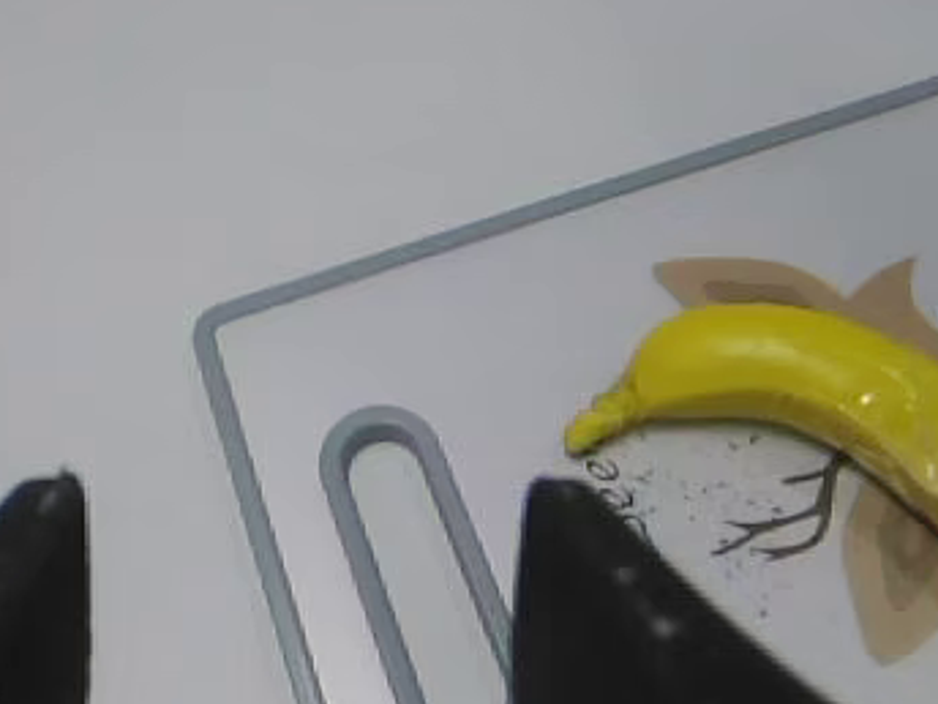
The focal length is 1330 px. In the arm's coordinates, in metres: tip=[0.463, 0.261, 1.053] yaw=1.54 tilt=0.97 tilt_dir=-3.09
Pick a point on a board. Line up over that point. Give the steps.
Board: pixel (394, 391)
Spot straight below the gripper: below the image
Offset right in the image ≈ 0.004 m
Offset up in the image ≈ 0.168 m
Image right, in the arm's axes = (cos(yaw), sin(yaw)) = (cos(1.54), sin(1.54)) = (0.031, 1.000)
Image up, in the arm's axes = (-sin(yaw), cos(yaw)) = (-1.000, 0.031)
Move = offset right * image right + offset up * image up = 0.004 * (0.031, 1.000) + 0.168 * (-1.000, 0.031) = (-0.168, 0.009) m
New position = tip + move = (0.463, 0.261) + (-0.168, 0.009) = (0.295, 0.270) m
Length of the move = sqrt((-0.168)^2 + 0.009^2) = 0.168 m
Lined up before moving (within 0.02 m)? 0.168 >= 0.02, so no
